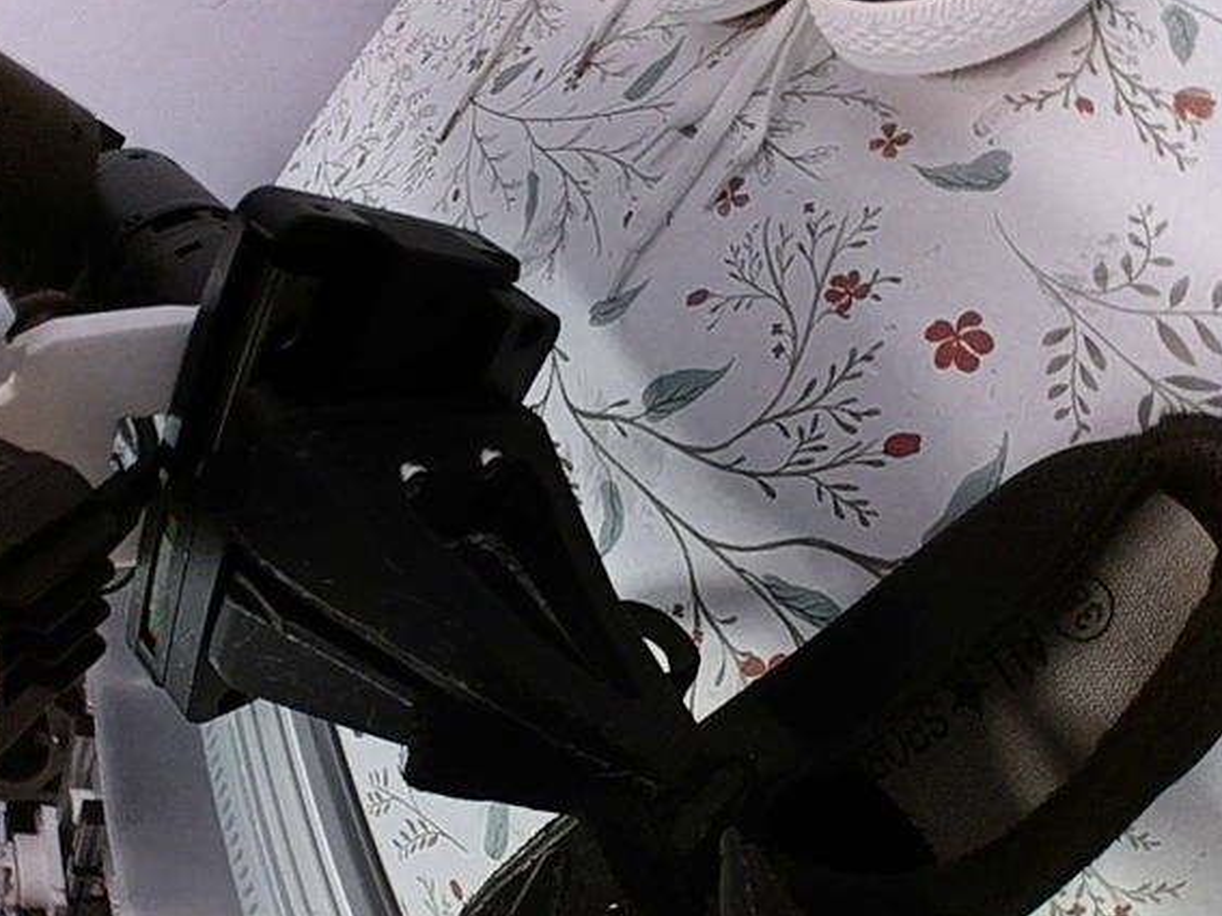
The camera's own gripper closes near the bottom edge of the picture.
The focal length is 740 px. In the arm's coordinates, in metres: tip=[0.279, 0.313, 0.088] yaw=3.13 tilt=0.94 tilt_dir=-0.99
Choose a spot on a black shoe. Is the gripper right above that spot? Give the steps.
Black shoe: at (891, 798)
Spot straight below the gripper: (866, 804)
Gap right in the picture: about 0.016 m
Gap up in the picture: about 0.004 m
Picture right, in the arm's axes = (cos(yaw), sin(yaw)) = (cos(3.13), sin(3.13)) = (-1.000, 0.012)
Picture up, in the arm's axes = (-sin(yaw), cos(yaw)) = (-0.012, -1.000)
Move = gap right * picture right + gap up * picture up = 0.016 * (-1.000, 0.012) + 0.004 * (-0.012, -1.000) = (-0.016, -0.004) m
New position = tip + move = (0.279, 0.313) + (-0.016, -0.004) = (0.263, 0.309) m
Length of the move = sqrt((-0.016)^2 + (-0.004)^2) = 0.016 m
Lined up (within 0.02 m)? 0.016 < 0.02, so yes
